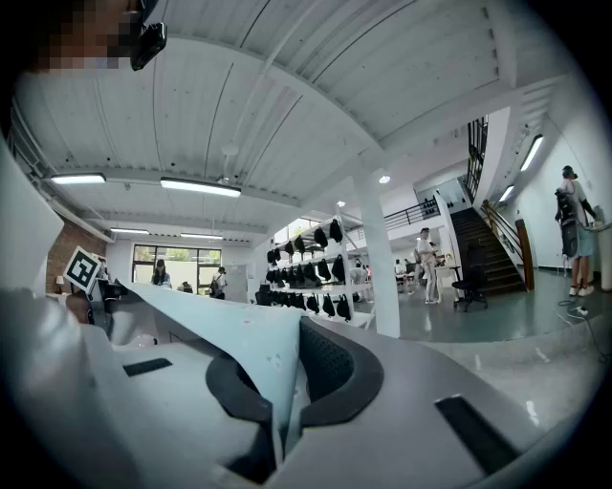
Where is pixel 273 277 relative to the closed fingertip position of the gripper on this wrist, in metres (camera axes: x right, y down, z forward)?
(-0.574, 0.535, 2.587)

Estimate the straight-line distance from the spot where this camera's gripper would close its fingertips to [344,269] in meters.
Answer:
1.445

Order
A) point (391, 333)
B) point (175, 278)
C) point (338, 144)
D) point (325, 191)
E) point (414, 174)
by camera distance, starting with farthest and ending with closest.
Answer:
point (414, 174), point (175, 278), point (325, 191), point (338, 144), point (391, 333)

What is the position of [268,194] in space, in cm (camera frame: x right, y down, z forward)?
(-67.5, -100.3, 264.0)

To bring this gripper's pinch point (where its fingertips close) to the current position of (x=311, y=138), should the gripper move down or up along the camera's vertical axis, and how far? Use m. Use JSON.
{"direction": "up", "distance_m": 1.438}

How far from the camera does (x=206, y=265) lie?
4770 mm

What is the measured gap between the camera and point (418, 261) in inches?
110.29

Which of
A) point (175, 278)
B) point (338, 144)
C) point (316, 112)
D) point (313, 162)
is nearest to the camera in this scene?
point (316, 112)

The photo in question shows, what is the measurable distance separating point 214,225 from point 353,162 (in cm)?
370.0

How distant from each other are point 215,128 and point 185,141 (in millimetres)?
468

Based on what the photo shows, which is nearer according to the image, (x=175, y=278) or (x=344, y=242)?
(x=344, y=242)

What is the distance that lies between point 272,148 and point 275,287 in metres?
2.458

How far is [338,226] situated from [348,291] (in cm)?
69.7

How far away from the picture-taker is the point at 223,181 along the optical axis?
167.8cm

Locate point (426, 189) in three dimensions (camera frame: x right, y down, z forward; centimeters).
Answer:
(630.1, -294.6, 585.8)

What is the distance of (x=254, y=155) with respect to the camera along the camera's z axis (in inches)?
69.34

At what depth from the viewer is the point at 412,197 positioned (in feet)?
19.872

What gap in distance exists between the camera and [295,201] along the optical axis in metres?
3.022

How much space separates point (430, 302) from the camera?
7.823 ft

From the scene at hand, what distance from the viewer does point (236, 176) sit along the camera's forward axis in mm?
2089

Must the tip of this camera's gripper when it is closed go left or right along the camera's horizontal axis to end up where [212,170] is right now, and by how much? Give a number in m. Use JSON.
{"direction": "left", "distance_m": 1.395}

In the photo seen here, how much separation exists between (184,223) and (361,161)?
4209 mm

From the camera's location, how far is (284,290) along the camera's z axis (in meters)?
2.441

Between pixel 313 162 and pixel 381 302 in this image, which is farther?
pixel 313 162

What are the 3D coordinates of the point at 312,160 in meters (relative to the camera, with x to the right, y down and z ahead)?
(0.131, -1.300, 2.001)

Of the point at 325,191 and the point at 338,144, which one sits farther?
the point at 325,191

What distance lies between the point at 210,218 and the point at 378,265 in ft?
12.882
